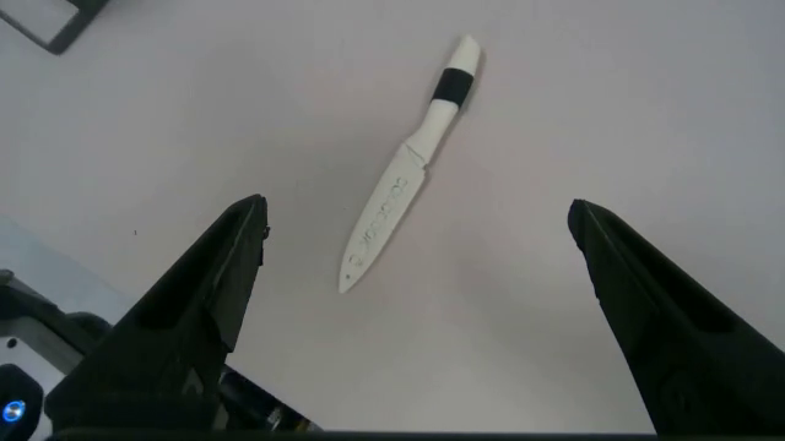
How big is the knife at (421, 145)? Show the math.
True size ≈ 21.4 cm
Opposite edges: (338, 288), (479, 48)
Size in pixels = √((479 − 338)² + (288 − 48)²) = 278 px
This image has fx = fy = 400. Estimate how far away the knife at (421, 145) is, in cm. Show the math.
Depth = focal length × true size / size in pixels = 400 × 21.4 / 278 = 30.8 cm
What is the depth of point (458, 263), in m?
0.287
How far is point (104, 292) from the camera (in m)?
0.301
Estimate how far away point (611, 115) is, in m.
0.301
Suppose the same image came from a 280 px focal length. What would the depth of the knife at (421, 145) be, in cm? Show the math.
Depth = focal length × true size / size in pixels = 280 × 21.4 / 278 = 21.6 cm
